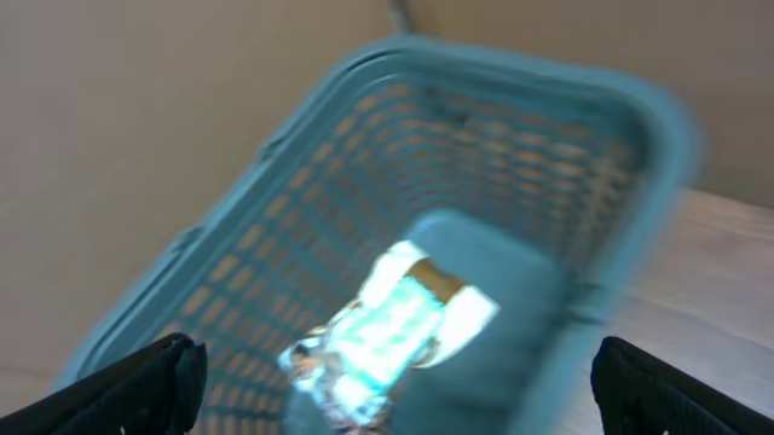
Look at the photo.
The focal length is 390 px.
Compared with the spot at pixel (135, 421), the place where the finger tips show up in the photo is higher.
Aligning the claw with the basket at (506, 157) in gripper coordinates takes 11.6 cm to the right and 4.4 cm down.
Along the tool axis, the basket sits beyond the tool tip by 30.3 cm.
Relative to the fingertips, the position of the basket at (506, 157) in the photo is higher.
